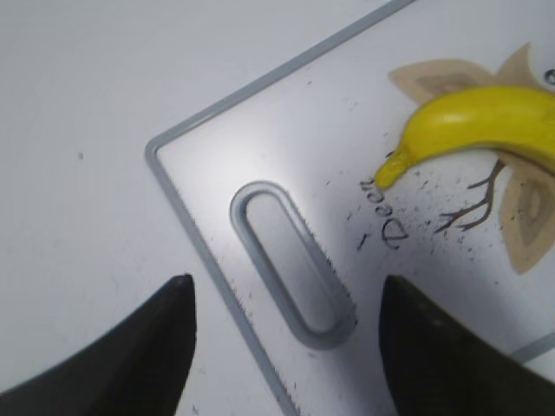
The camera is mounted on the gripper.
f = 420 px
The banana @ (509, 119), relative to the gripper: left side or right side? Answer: right
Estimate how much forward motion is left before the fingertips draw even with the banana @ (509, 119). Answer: ~0.117 meters
